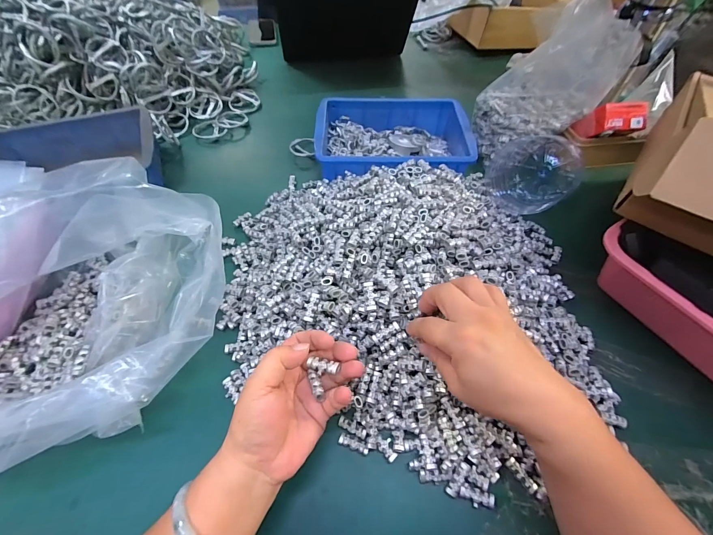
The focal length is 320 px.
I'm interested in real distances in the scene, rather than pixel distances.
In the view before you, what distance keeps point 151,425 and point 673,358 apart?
22.62 inches

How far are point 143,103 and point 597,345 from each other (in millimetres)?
813

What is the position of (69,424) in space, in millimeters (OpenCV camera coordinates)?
(-245, 134, 271)

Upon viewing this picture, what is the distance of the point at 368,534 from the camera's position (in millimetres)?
276

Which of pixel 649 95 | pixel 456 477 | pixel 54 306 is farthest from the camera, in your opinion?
pixel 649 95

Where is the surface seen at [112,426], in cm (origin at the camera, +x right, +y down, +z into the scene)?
(-21.8, 14.2, 28.5)

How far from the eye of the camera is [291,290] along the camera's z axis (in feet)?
1.178

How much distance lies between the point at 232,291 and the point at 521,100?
0.539 meters

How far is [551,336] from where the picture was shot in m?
0.341

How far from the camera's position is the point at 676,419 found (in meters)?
0.328

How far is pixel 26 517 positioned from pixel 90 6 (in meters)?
0.783

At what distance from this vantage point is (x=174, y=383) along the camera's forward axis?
1.116 ft

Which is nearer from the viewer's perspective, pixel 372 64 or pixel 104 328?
pixel 104 328

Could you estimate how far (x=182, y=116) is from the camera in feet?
2.030

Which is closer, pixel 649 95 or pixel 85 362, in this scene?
pixel 85 362

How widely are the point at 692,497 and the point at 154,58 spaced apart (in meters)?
0.997

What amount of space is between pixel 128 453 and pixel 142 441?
0.014 m

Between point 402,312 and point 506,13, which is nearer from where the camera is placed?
point 402,312

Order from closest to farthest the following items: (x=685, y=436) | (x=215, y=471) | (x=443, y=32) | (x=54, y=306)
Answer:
(x=215, y=471)
(x=685, y=436)
(x=54, y=306)
(x=443, y=32)

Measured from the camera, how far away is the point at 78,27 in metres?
0.548

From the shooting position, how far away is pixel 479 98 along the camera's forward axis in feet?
1.772

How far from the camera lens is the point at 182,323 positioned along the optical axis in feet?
1.113

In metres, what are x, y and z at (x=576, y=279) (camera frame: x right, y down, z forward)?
(0.292, 0.015, 0.423)
